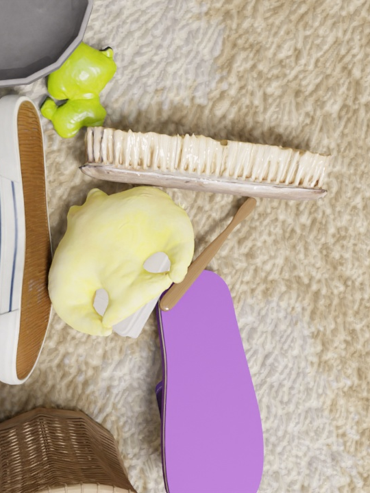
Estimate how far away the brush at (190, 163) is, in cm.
66.7
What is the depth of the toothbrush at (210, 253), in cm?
69.2
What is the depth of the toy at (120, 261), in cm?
64.1
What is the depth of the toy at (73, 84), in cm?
66.4
